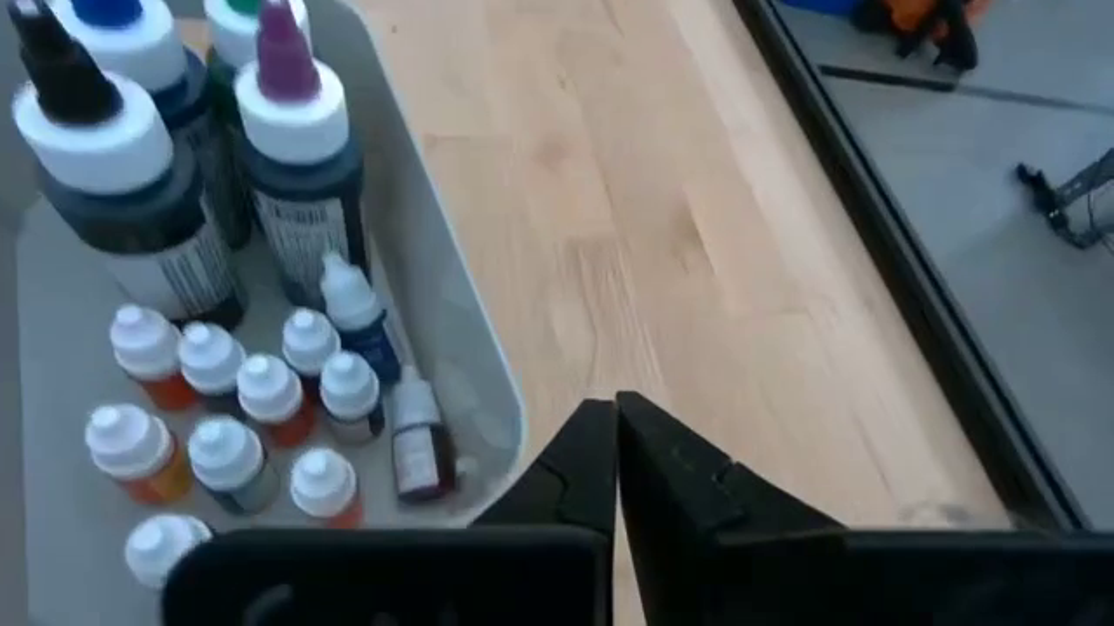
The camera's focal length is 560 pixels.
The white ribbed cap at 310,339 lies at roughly 17 cm from the camera.
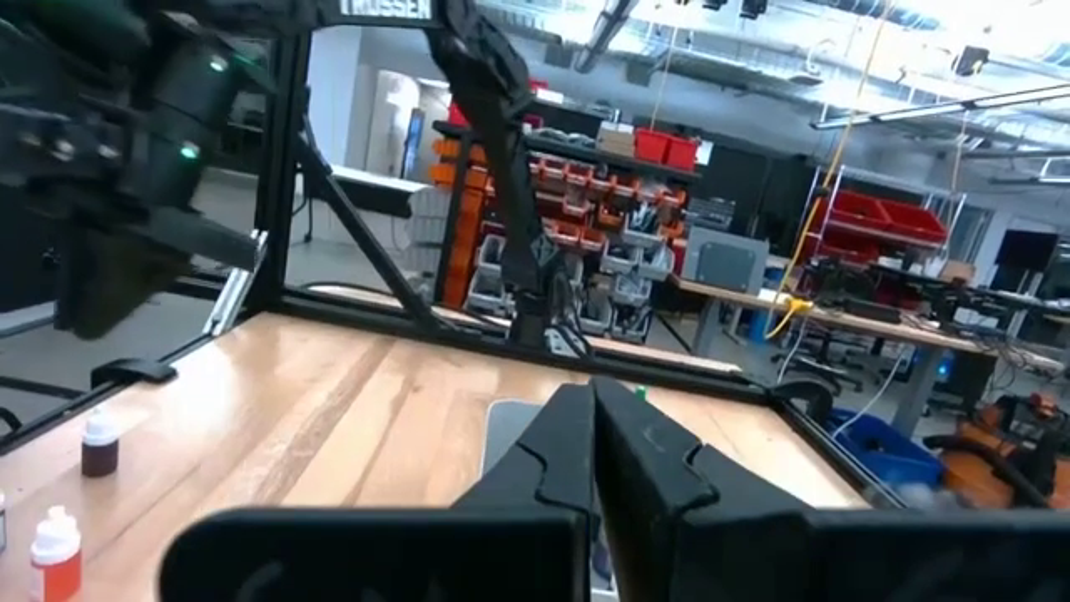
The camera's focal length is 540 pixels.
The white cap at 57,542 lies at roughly 26 cm from the camera.
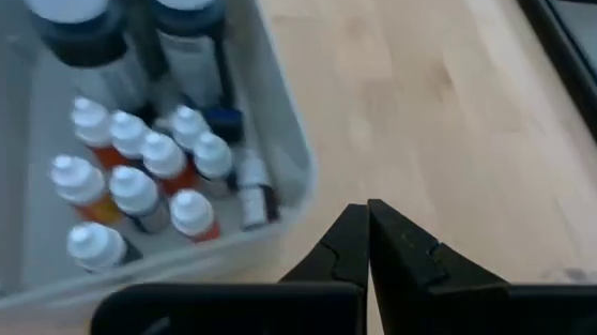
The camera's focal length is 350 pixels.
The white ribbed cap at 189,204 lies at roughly 15 cm from the camera.
